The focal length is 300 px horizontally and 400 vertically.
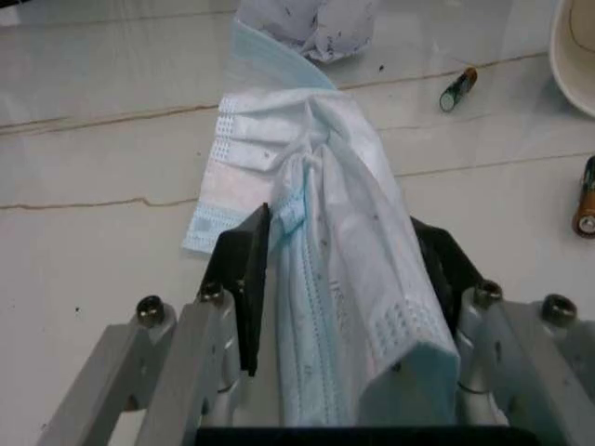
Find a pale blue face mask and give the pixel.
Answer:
(321, 186)

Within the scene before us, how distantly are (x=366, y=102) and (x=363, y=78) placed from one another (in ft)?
0.12

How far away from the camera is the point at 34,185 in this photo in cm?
18.8

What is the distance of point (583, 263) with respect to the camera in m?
0.11

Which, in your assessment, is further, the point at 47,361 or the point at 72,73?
the point at 72,73

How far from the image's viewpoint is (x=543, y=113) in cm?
18.4

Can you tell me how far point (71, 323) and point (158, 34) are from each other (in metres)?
0.36

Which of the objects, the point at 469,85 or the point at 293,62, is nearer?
the point at 293,62

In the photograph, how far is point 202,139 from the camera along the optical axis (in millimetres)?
206

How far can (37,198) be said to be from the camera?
0.18 metres

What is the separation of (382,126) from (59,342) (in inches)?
7.27

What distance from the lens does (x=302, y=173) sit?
148 millimetres

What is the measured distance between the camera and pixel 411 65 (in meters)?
0.25

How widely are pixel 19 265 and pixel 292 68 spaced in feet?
0.51

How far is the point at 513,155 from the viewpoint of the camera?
0.525 feet

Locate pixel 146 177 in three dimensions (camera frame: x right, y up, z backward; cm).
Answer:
(-8.8, 2.1, -18.1)

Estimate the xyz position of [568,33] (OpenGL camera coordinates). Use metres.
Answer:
(0.155, 0.081, -0.169)

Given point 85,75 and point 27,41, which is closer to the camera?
point 85,75
